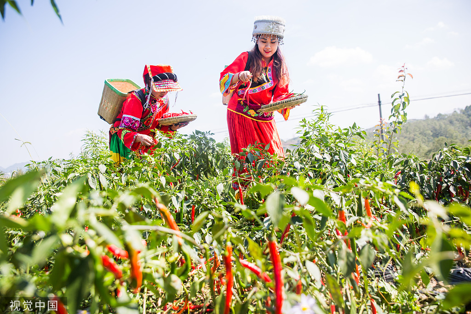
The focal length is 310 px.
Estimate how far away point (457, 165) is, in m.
1.522
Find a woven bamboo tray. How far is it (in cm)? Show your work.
Position in the image: (284, 103)
Opposite edges: (260, 110), (307, 97)
Span in pixels = √((307 - 260)² + (110 - 97)²) = 49 px
Actual span ≈ 31.7 cm
Depth = focal length × actual span / span in pixels = 310 × 31.7 / 49 = 200.6 cm
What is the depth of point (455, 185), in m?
1.571
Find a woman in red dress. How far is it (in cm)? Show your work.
Position in the image: (256, 88)
Opposite edges: (240, 151), (267, 17)
Span in pixels = √((267 - 240)² + (151 - 17)²) = 137 px
Actual span ≈ 101.4 cm
Depth = focal length × actual span / span in pixels = 310 × 101.4 / 137 = 229.4 cm
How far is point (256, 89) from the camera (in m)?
2.327
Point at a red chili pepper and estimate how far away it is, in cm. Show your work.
Position in the image: (168, 218)
Opposite edges: (155, 197), (182, 243)
Span in pixels = √((182 - 155)² + (243 - 197)²) = 53 px
Actual span ≈ 14.0 cm
Depth = focal length × actual span / span in pixels = 310 × 14.0 / 53 = 81.9 cm
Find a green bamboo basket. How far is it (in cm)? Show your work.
Position in the image: (114, 97)
Opposite edges: (102, 119), (125, 78)
Span in pixels = √((125 - 102)² + (119 - 78)²) = 47 px
Actual span ≈ 39.9 cm
Depth = focal length × actual span / span in pixels = 310 × 39.9 / 47 = 263.2 cm
